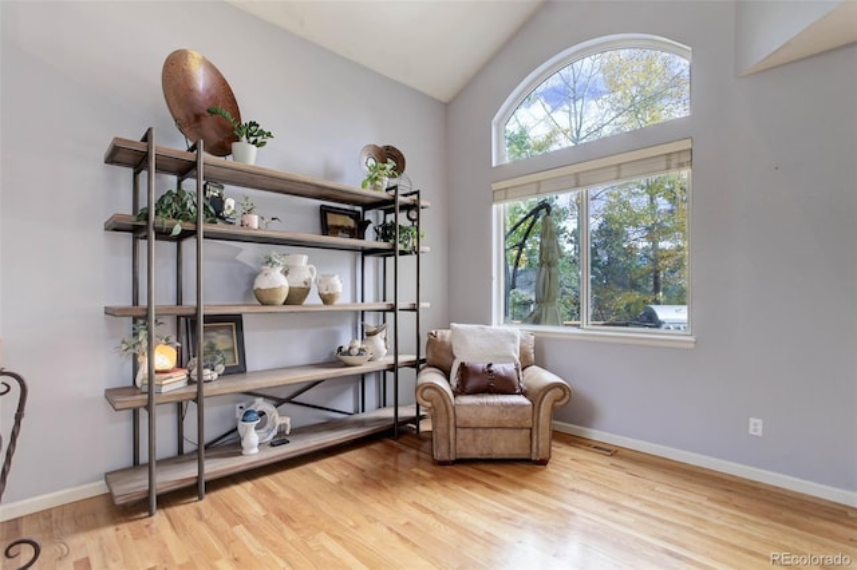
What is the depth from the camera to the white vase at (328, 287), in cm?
308.0
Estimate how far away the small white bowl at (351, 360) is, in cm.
312.8
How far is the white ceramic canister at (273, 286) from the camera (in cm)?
274.0
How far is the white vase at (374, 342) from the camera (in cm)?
333.8
